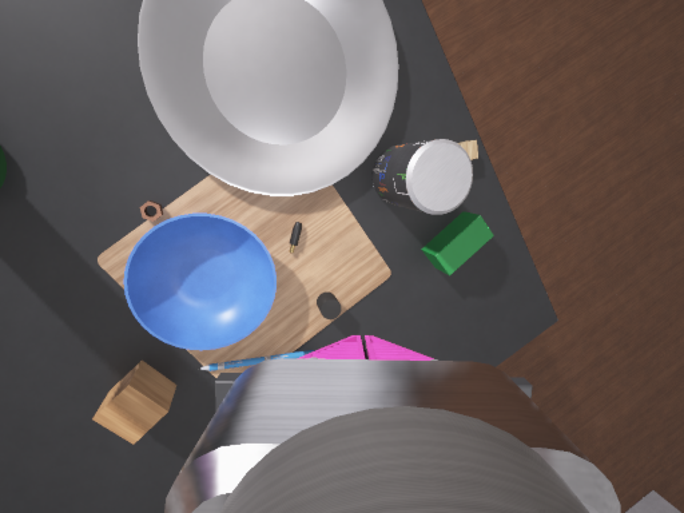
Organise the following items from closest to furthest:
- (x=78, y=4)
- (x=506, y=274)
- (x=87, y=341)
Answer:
(x=78, y=4), (x=87, y=341), (x=506, y=274)

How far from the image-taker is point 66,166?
372 mm

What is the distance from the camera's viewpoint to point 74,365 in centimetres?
41.9

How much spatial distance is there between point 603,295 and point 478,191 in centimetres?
177.5

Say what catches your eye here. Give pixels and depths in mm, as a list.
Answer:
- block (457, 242): 460 mm
- bowl (199, 281): 425 mm
- plug (295, 235): 434 mm
- cap (329, 305): 445 mm
- can (424, 175): 354 mm
- nut (147, 215): 391 mm

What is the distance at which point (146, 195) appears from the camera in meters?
0.40

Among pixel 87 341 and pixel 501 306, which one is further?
pixel 501 306

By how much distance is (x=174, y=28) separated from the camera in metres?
0.35

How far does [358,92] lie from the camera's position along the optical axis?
16.37 inches

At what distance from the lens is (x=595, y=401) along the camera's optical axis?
200.3 centimetres

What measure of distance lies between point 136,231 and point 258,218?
0.13m

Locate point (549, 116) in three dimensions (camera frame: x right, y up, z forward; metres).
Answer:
(0.871, 0.585, 1.521)

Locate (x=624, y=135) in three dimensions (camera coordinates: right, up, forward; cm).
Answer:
(127.5, 54.5, 163.8)

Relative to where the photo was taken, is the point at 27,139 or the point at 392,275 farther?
the point at 392,275

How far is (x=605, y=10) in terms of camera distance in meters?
1.47

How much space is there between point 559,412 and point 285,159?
7.173 feet

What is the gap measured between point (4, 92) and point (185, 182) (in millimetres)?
174

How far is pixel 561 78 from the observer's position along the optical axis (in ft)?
4.90
